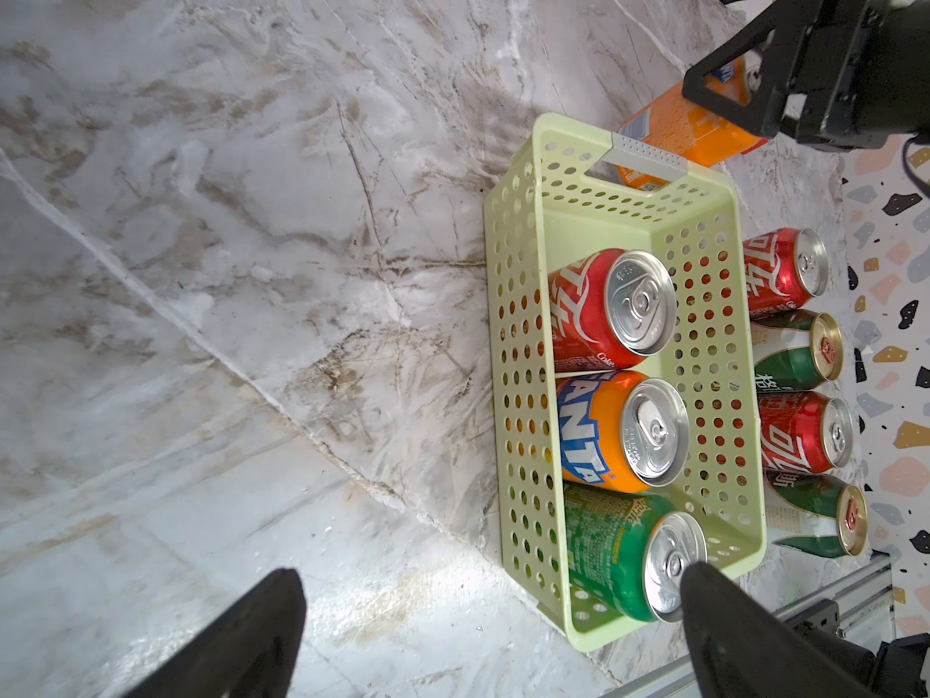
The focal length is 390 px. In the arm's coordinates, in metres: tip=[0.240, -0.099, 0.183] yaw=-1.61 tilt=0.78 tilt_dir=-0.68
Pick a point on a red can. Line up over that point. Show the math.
Red can: at (786, 255)
Where the gripper would land: (351, 484)
Error right in the image ~ 0.305 m
Error up in the image ~ 0.157 m
Image right, in the arm's axes = (cos(yaw), sin(yaw)) = (cos(-1.61), sin(-1.61)) = (-0.039, -0.999)
Image up, in the arm's axes = (-sin(yaw), cos(yaw)) = (0.999, -0.039)
Move = error right * image right + error up * image up = 0.305 * (-0.039, -0.999) + 0.157 * (0.999, -0.039) = (0.145, -0.311) m
Goal = tip + move = (0.240, -0.099) + (0.145, -0.311) = (0.385, -0.410) m
Distance to move = sqrt(0.145**2 + (-0.311)**2) = 0.343 m
Lined up before moving (within 0.02 m)? 0.343 >= 0.02, so no
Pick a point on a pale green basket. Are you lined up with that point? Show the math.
Pale green basket: at (557, 214)
Where the gripper would land: (351, 484)
Error right in the image ~ 0.157 m
Error up in the image ~ 0.197 m
Image right, in the arm's axes = (cos(yaw), sin(yaw)) = (cos(-1.61), sin(-1.61)) = (-0.039, -0.999)
Image up, in the arm's axes = (-sin(yaw), cos(yaw)) = (0.999, -0.039)
Move = error right * image right + error up * image up = 0.157 * (-0.039, -0.999) + 0.197 * (0.999, -0.039) = (0.191, -0.165) m
Goal = tip + move = (0.240, -0.099) + (0.191, -0.165) = (0.431, -0.264) m
Distance to move = sqrt(0.191**2 + (-0.165)**2) = 0.252 m
Lined up (within 0.02 m)? 0.252 >= 0.02, so no
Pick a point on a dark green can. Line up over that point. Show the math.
Dark green can: at (635, 541)
Where the gripper would land: (351, 484)
Error right in the image ~ 0.123 m
Error up in the image ~ -0.023 m
Image right, in the arm's axes = (cos(yaw), sin(yaw)) = (cos(-1.61), sin(-1.61)) = (-0.039, -0.999)
Image up, in the arm's axes = (-sin(yaw), cos(yaw)) = (0.999, -0.039)
Move = error right * image right + error up * image up = 0.123 * (-0.039, -0.999) + (-0.023) * (0.999, -0.039) = (-0.028, -0.122) m
Goal = tip + move = (0.240, -0.099) + (-0.028, -0.122) = (0.212, -0.221) m
Distance to move = sqrt((-0.028)**2 + (-0.122)**2) = 0.125 m
Lined up before moving (within 0.02 m)? 0.125 >= 0.02, so no
